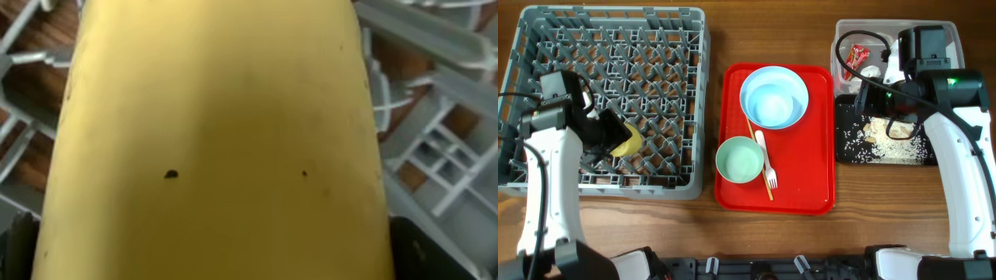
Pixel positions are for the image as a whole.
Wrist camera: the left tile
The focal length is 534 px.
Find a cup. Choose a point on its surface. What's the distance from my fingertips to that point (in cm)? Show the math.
Where the fingertips would meet: pixel (211, 249), depth ~ 9.5 cm
Cup: pixel (216, 127), depth ~ 8.0 cm
Forward = object depth - fingertip depth = 8.0 - 9.5 = -1.5 cm
Right of the fingertips ~ 0.1 cm
Down from the fingertips ~ -2.4 cm
Straight-line distance = sqrt(forward**2 + right**2 + down**2) = sqrt((-1.5)**2 + 0.1**2 + (-2.4)**2) = 2.8 cm
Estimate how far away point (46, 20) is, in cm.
20.5
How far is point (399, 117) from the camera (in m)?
0.246
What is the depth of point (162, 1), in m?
0.097
